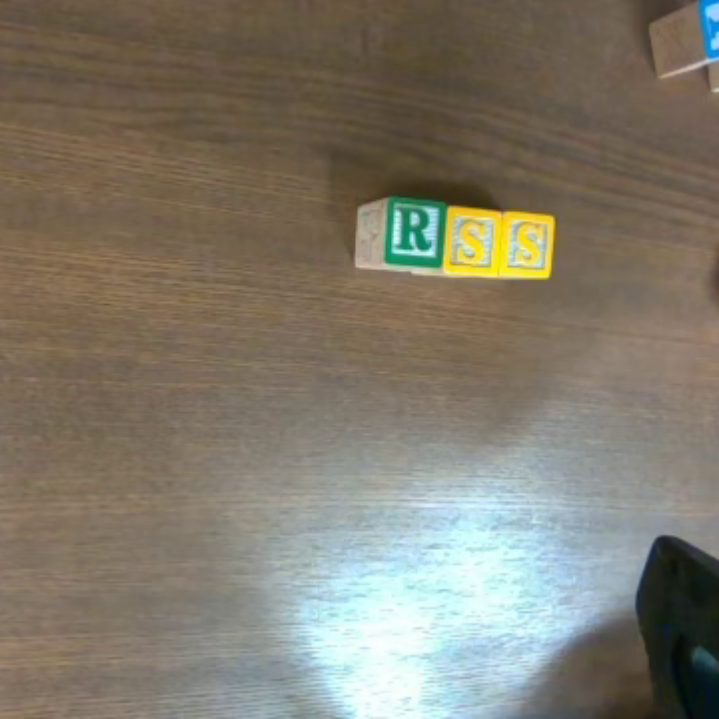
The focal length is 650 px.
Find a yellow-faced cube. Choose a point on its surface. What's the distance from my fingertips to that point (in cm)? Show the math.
Where the fingertips would meet: at (275, 590), depth ≈ 9.5 cm
Yellow-faced cube: at (526, 258), depth ≈ 30.9 cm
Forward = object depth − fingertip depth = 30.9 − 9.5 = 21.4 cm
Right of the fingertips ≈ 11.8 cm
Down from the fingertips ≈ -8.3 cm
Straight-line distance = √(forward² + right² + down²) = √(21.4² + 11.8² + (-8.3)²) = 25.8 cm
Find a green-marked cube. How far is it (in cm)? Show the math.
Pixel: (414, 216)
Opposite edges: (415, 200), (415, 266)
Apparent size = 266 − 200 = 66 px
Actual size ≈ 2.9 cm
Distance = focal length × actual size ÷ apparent size = 650 × 2.9 ÷ 66 = 28.6 cm
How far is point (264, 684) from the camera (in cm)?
32.3
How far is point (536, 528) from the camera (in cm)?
36.6
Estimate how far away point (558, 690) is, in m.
0.38
